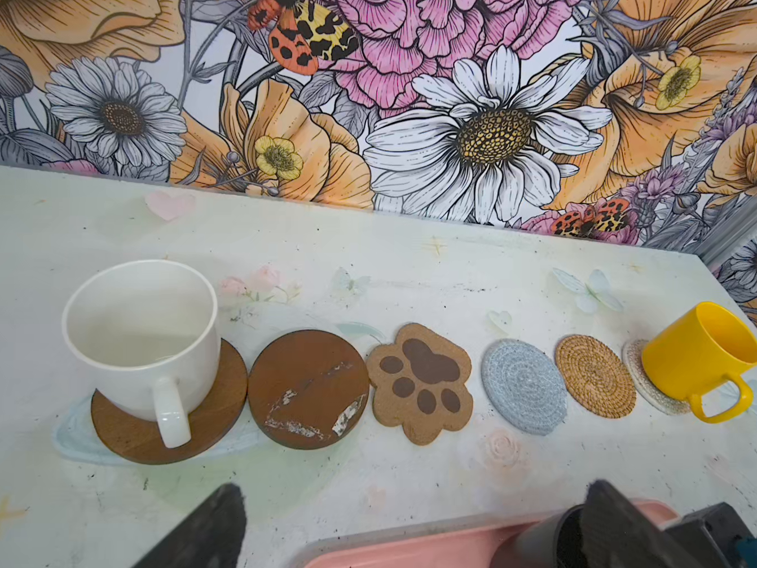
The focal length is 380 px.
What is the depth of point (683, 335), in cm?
44.5
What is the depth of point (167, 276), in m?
0.269
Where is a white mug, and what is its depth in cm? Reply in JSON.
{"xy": [138, 317], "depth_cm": 28.1}
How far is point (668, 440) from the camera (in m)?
0.451
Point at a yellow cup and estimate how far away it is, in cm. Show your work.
Pixel: (702, 352)
Endpoints: (672, 396), (751, 332)
Size in pixels = sqrt((751 - 672)**2 + (396 - 332)**2) = 102 px
Actual size ~ 11.5 cm
Depth = focal length * actual size / size in pixels = 380 * 11.5 / 102 = 42.8 cm
